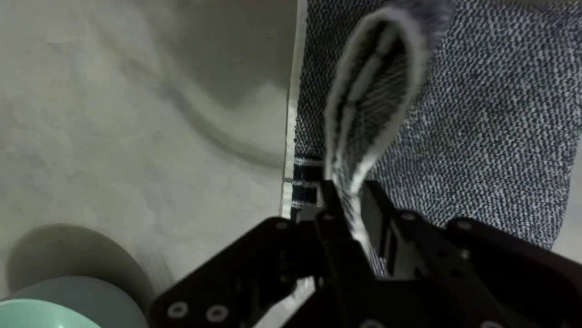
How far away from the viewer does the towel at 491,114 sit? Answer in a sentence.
That's 0.237 m.

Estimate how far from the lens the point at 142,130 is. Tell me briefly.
Maybe 0.281 m.

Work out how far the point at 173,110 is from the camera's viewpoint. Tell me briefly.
Somewhere near 0.273 m.

